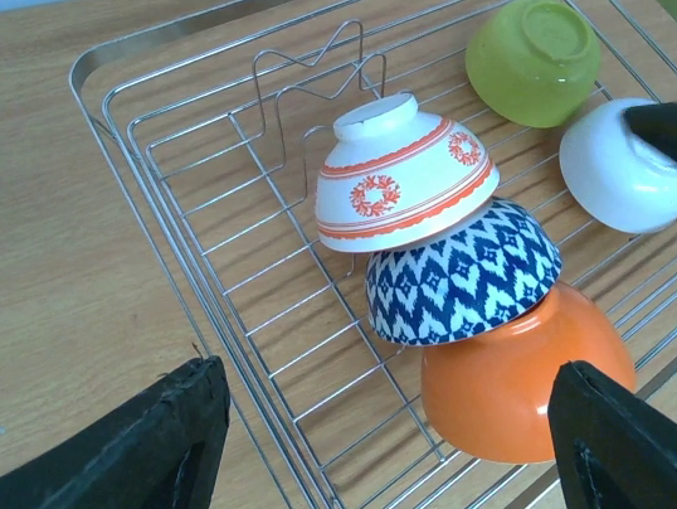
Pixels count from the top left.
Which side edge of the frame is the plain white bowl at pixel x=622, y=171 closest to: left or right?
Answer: right
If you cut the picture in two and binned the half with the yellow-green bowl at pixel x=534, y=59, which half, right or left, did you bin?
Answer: right
